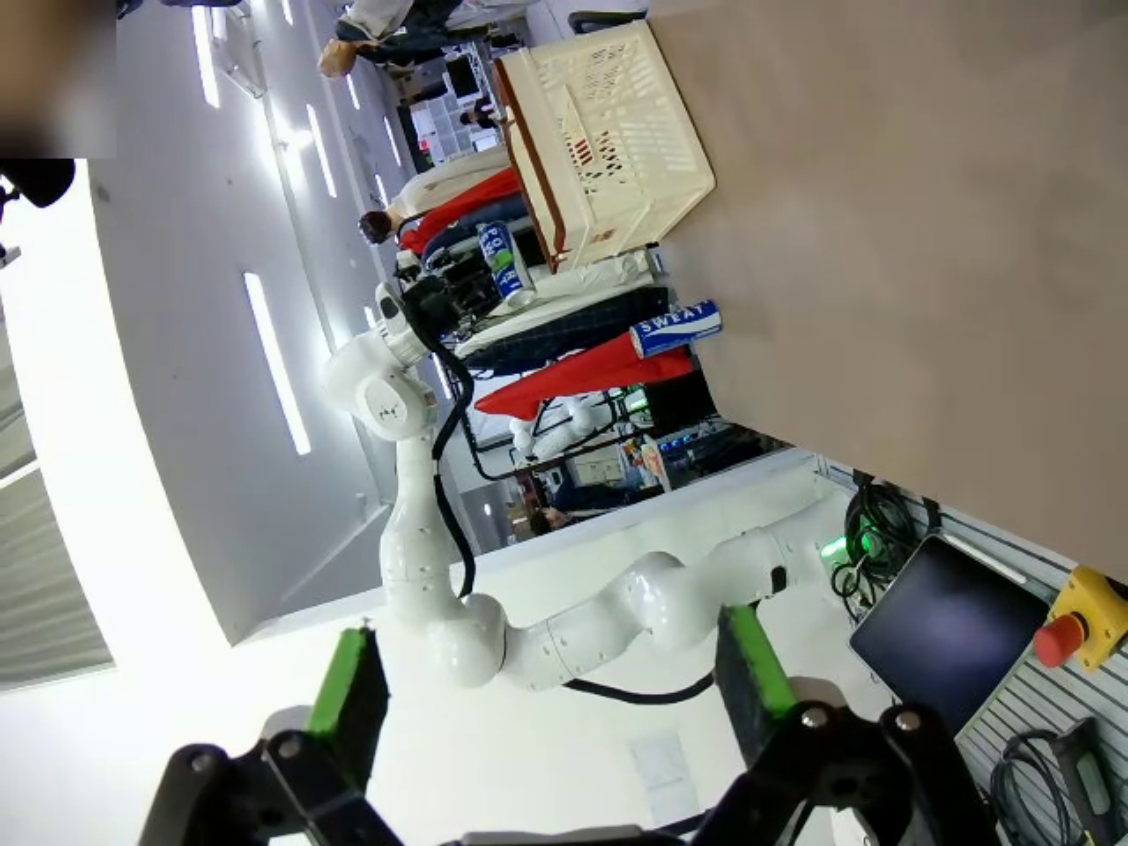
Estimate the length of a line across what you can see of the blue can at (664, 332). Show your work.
True span ≈ 13.7 cm
Opposite edges: (633, 344), (718, 314)
Span in the image = √((718 - 633)² + (344 - 314)²) = 90 px
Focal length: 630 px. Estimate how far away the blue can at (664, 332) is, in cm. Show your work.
Distance from the camera = focal length × true span / span in the image = 630 × 13.7 / 90 = 95.9 cm
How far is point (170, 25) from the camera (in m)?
2.63
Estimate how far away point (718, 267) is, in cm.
83.8
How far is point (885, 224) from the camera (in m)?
0.41
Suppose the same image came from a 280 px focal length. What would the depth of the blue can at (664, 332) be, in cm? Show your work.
Distance from the camera = focal length × true span / span in the image = 280 × 13.7 / 90 = 42.6 cm
